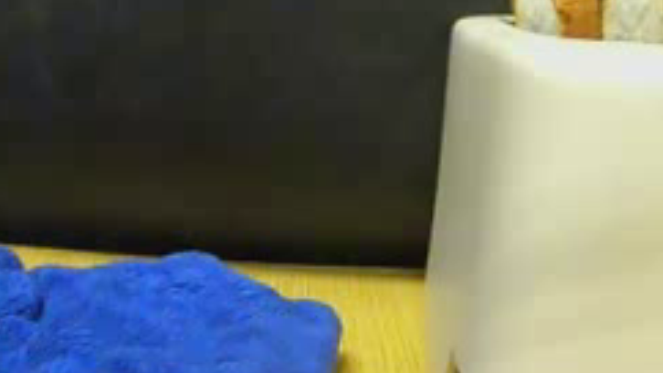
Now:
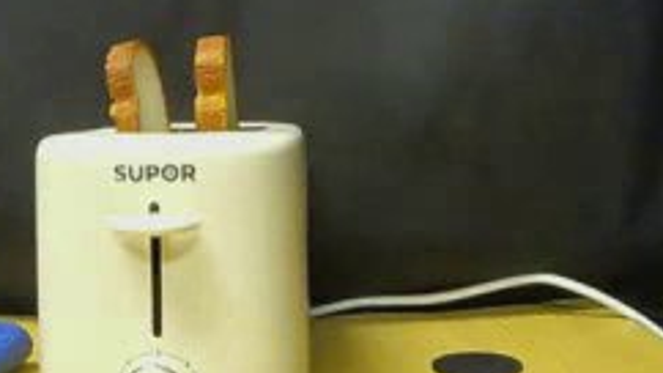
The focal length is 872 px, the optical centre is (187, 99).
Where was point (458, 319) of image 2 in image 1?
out of view
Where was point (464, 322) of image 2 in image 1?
out of view
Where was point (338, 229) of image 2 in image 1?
out of view
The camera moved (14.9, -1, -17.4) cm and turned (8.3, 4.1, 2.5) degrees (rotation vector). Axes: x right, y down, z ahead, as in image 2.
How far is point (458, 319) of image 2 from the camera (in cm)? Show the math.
Same point in image 1: out of view, so can't triangulate
Depth by eye ≈ 60.3 cm
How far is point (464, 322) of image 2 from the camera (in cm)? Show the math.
Same point in image 1: out of view, so can't triangulate
Depth by eye ≈ 59.5 cm
